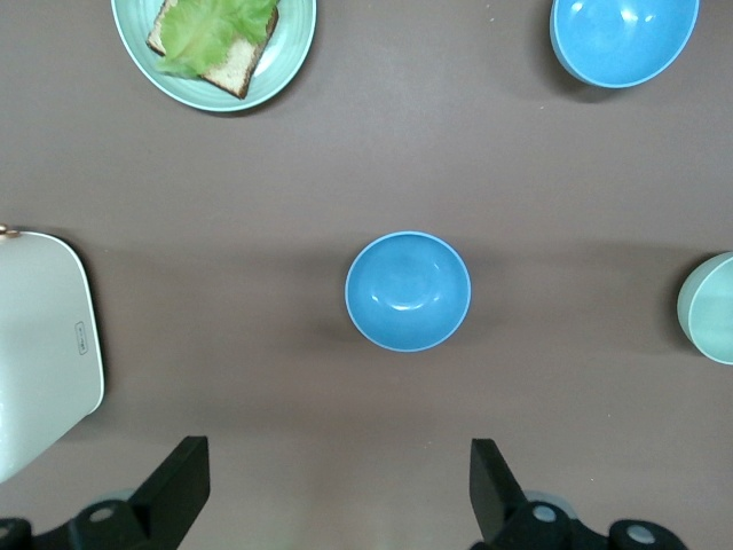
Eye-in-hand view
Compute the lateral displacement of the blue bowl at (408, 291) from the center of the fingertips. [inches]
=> The TCP must translate sideways to align with the blue bowl at (408, 291), by 2.2 inches right.
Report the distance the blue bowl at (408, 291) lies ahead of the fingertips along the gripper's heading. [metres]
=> Counting only the direction the gripper points, the blue bowl at (408, 291) is ahead of the jaw tips by 0.365 metres.
